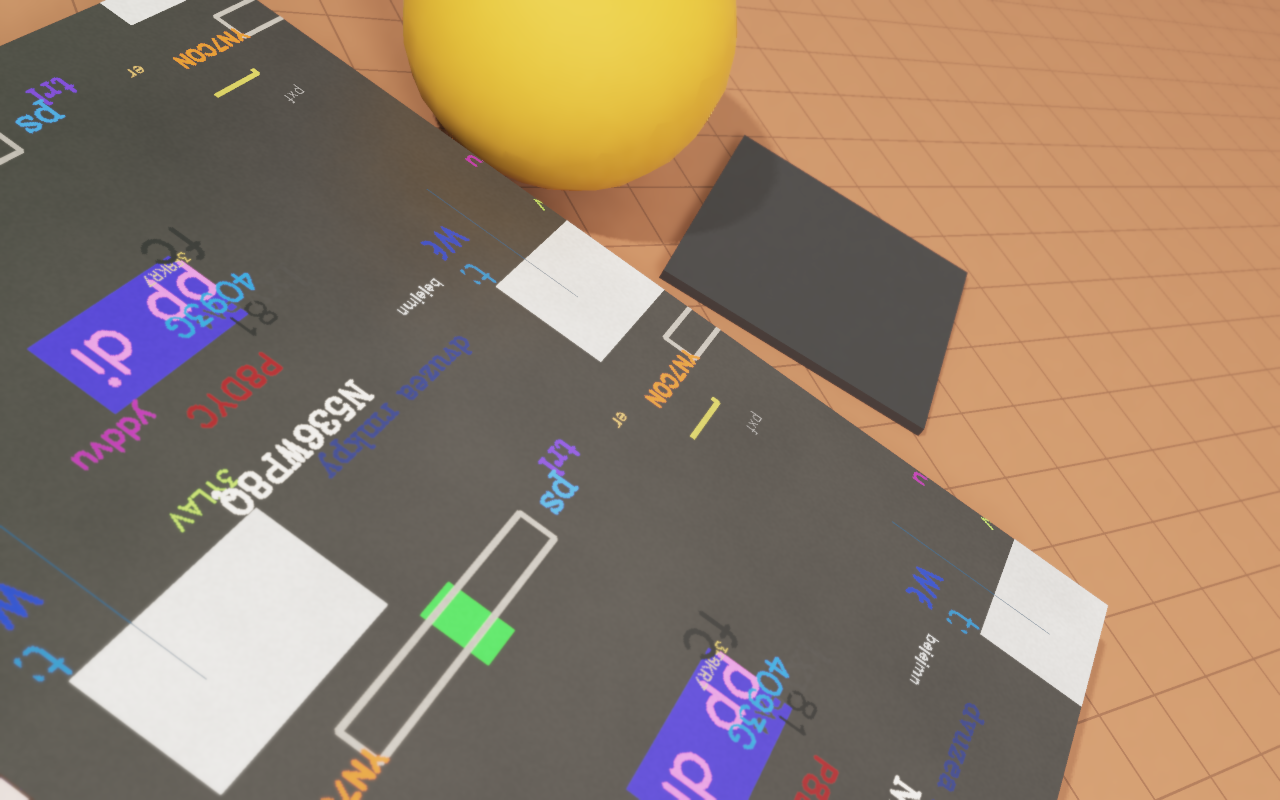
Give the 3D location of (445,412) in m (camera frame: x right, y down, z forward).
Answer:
(-0.030, 0.002, 0.210)

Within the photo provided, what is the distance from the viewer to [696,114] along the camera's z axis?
0.262 meters

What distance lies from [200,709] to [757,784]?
7.5cm

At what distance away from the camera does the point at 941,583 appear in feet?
0.762

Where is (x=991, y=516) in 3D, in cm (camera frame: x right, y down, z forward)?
(7.0, 2.3, 27.7)

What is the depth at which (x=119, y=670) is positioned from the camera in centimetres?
16.2

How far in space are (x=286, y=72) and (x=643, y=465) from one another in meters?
0.097

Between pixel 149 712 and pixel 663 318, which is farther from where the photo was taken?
pixel 663 318

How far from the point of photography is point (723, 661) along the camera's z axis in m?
0.202

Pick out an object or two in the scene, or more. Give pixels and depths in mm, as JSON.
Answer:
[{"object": "tile", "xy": [822, 282], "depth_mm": 301}]

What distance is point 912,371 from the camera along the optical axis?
0.964 feet

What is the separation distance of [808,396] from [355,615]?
10.1 centimetres

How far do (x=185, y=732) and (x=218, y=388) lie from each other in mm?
53

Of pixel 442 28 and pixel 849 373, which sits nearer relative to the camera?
pixel 442 28

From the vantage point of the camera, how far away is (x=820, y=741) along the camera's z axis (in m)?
0.200

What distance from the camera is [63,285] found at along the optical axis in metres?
0.195

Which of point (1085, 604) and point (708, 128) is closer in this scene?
point (1085, 604)

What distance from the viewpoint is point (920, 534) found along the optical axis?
23.8 cm
